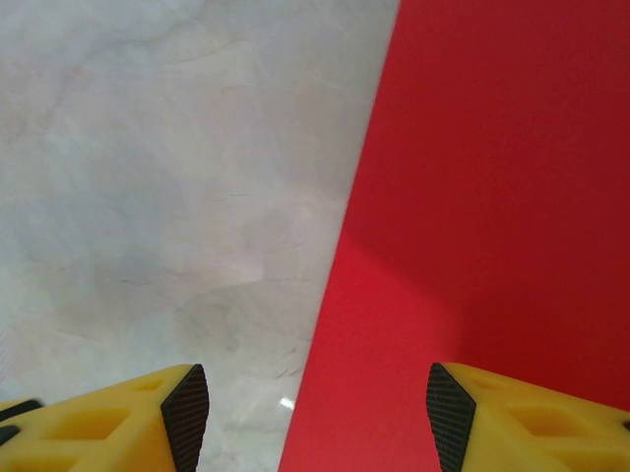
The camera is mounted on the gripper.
Q1. For this image, determine the depth of the surface at column 221, row 456.
A1. approx. 212 millimetres

Q2. how much farther is the surface at column 602, row 382 compared to the surface at column 161, row 447
A2. approx. 36 millimetres

Q3. Camera-to-surface at column 586, row 323 range?
A3. approx. 103 millimetres

Q4. Depth of the surface at column 94, row 245 from the viewer?
A4. approx. 228 millimetres

Q5. Please tell me the depth of the surface at column 112, row 246 as seen from the camera.
A5. approx. 219 millimetres

Q6. depth from camera for the surface at column 361, row 229
A6. approx. 132 millimetres

Q7. Kindly provide the distance between the surface at column 361, row 229 and the surface at column 94, row 245.
A7. approx. 175 millimetres

